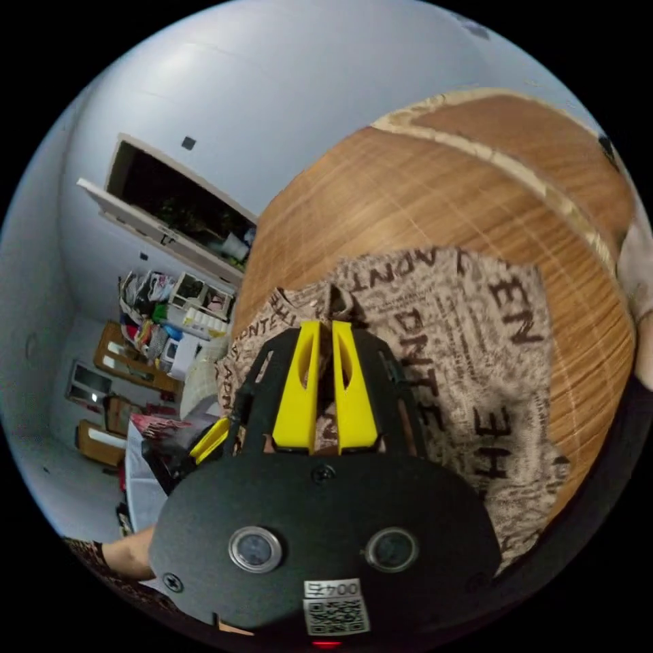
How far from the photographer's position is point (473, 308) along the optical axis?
0.534 feet

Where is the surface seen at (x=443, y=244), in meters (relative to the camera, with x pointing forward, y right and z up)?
(0.221, 0.160, 0.122)

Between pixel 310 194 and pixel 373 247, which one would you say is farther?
pixel 310 194

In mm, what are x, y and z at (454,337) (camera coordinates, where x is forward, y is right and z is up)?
(172, 130, -5)

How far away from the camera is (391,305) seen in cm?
24.2

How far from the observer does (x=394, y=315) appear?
8.89 inches

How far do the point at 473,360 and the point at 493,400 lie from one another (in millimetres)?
44

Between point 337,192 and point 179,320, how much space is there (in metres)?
2.34

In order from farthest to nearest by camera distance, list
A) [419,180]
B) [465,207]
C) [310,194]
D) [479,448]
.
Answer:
[310,194] > [419,180] > [465,207] > [479,448]

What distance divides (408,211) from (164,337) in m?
2.65

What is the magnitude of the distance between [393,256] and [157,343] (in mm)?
2635

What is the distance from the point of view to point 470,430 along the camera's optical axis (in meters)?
0.13

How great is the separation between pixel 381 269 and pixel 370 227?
12.0 cm

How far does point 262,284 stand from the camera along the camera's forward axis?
1.743 ft

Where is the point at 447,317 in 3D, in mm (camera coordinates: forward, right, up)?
(182, 128, 16)

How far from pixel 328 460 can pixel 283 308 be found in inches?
14.34

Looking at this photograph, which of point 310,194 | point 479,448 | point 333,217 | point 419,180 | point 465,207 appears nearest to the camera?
point 479,448

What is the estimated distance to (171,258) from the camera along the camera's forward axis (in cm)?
165.2

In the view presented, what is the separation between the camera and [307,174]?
0.75 m

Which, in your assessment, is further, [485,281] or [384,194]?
[384,194]

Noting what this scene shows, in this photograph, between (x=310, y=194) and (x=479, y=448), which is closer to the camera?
(x=479, y=448)

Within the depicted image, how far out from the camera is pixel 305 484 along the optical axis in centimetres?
4.3

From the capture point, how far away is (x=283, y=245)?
55.1 centimetres
